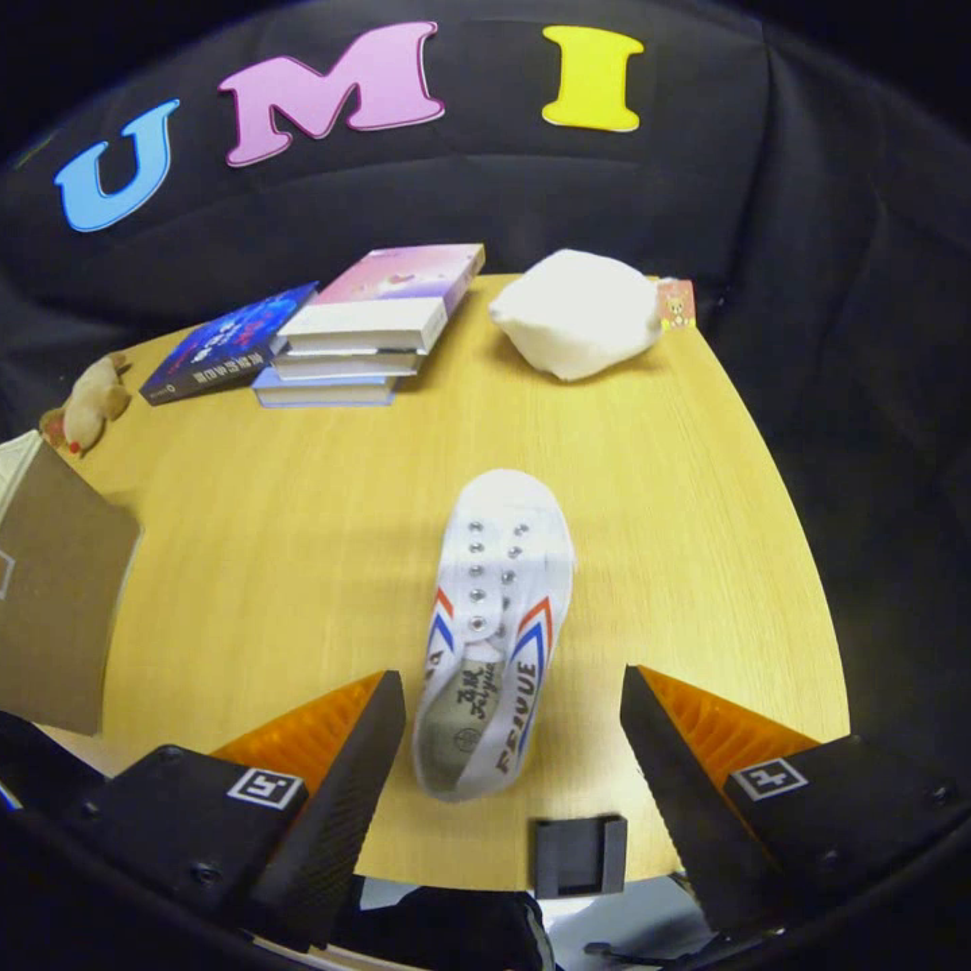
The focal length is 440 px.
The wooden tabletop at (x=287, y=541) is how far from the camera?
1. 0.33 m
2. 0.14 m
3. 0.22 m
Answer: 1
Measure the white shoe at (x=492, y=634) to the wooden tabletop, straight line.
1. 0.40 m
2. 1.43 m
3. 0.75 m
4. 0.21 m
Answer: 4
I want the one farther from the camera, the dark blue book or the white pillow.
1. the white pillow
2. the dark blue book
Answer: 2
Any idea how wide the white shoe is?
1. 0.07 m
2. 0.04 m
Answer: 1
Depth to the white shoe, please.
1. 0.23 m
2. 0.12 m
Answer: 1
